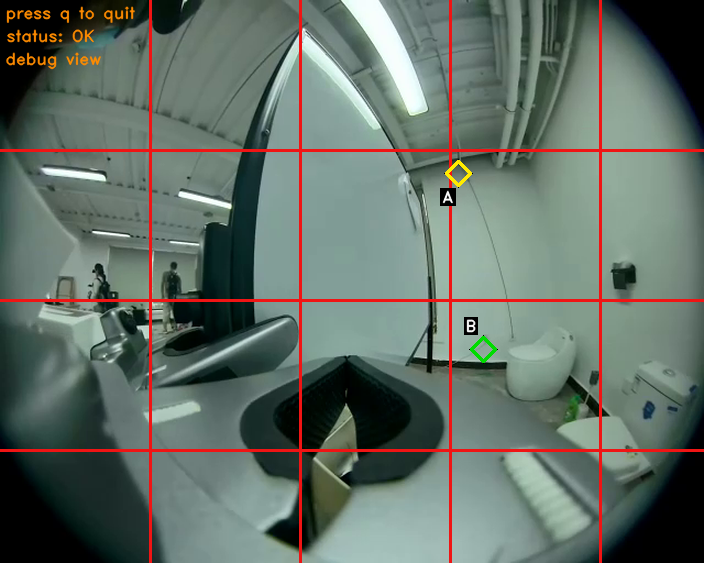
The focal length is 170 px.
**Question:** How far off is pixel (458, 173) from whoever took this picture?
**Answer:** It's roughly 1.61 meters from the lens.

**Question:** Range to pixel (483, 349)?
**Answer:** About 1.41 meters.

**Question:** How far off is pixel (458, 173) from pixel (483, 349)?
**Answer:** Looks like 2.04 meters.

